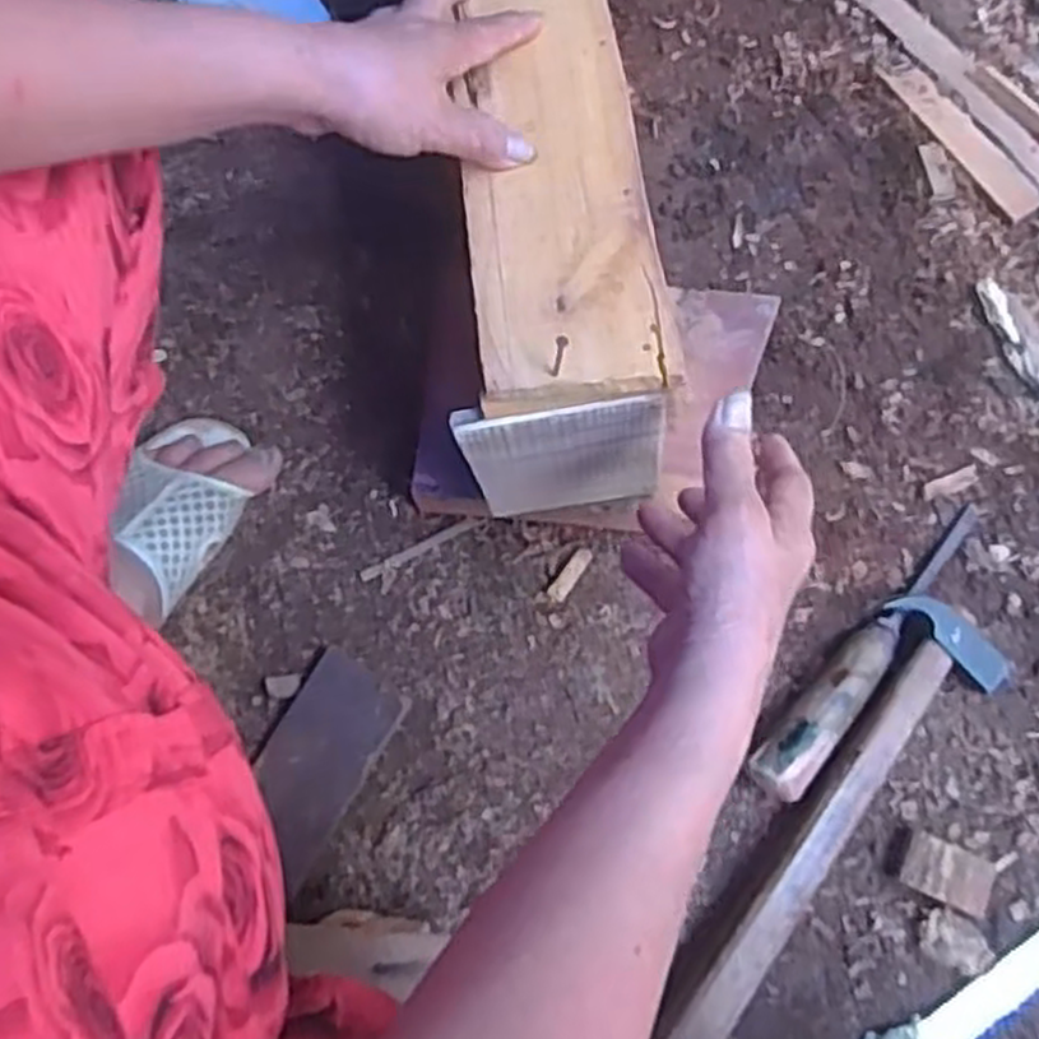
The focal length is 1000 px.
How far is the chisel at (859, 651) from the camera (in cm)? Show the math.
Edge pixels: (972, 507), (764, 793)
True span ≈ 21.1 cm
Span in pixels = sqrt((972 - 764)^2 + (793 - 507)^2) = 354 px
Depth = focal length * true span / span in pixels = 1000 * 21.1 / 354 = 59.6 cm
